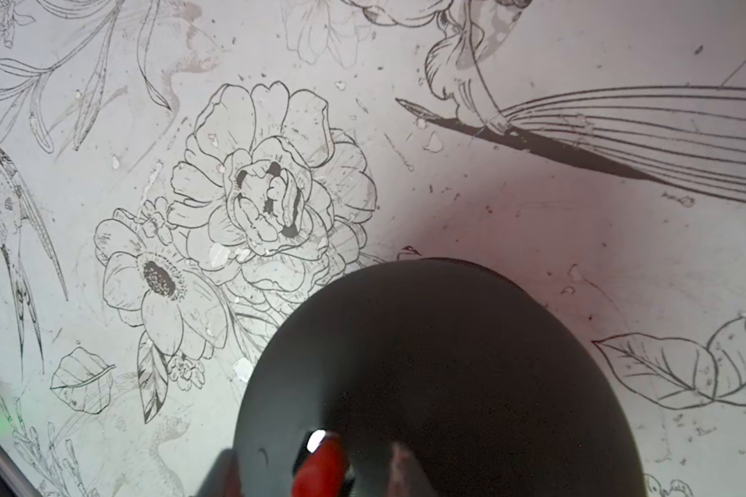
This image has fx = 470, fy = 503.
The distance separating the tiny red rubber sleeve @ [318, 483] from the fingertips is 5 millimeters.
Lining the jaws up with the black round dome @ [486, 364] requires a translation of 40 millimeters to the right and 10 millimeters up.
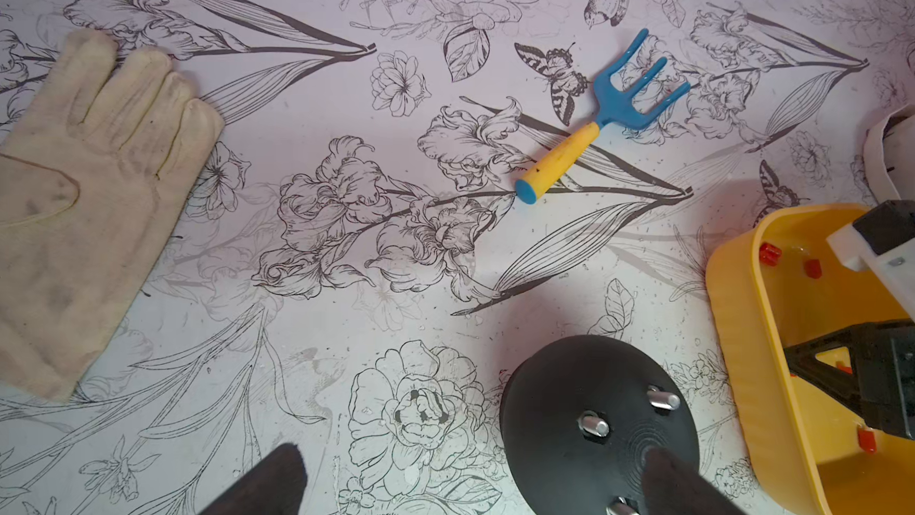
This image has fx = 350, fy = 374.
The distance separating the black dome @ [561, 476] from the fingertips is 110 millimeters.
